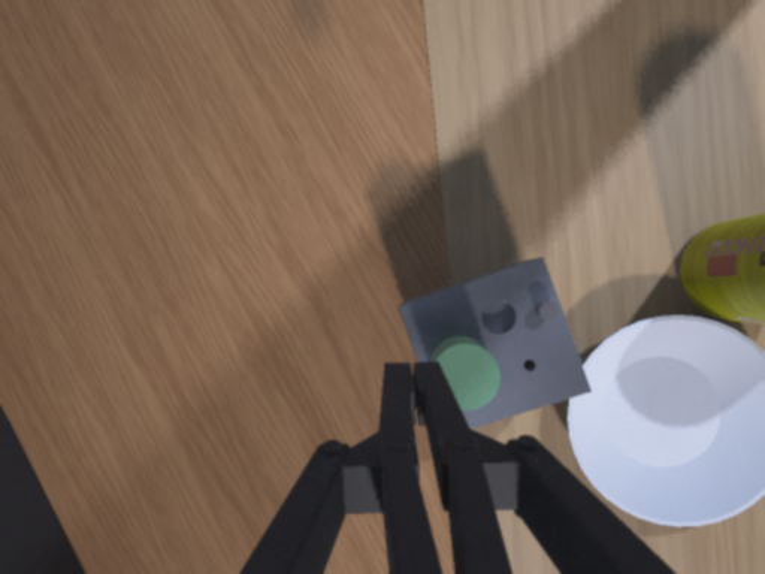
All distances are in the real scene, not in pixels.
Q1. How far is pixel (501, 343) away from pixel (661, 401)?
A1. 156 mm

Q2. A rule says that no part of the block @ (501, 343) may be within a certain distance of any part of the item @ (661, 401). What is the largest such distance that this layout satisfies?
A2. 8 mm

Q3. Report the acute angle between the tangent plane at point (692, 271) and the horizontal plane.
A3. 90°

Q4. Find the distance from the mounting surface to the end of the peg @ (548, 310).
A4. 10 mm

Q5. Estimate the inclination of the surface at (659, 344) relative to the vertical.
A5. 58°

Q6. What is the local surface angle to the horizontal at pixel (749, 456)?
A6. 37°

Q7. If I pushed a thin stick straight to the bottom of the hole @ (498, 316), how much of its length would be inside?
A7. 9 mm

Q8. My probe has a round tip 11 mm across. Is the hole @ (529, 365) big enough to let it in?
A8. Nope

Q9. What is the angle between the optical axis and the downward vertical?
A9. 6°

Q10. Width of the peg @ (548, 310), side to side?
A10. 11 mm

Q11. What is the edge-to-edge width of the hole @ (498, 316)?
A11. 21 mm

